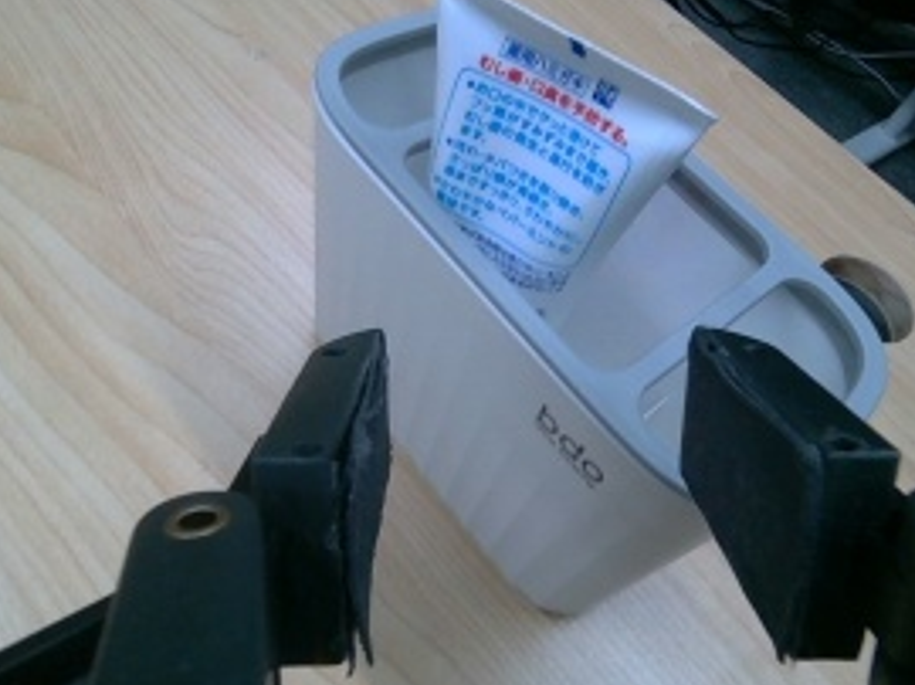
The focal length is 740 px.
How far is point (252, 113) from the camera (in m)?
0.32
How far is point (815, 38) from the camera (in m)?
1.73
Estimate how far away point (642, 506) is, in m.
0.15
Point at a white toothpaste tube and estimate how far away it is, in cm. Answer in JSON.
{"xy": [564, 133], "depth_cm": 15.4}
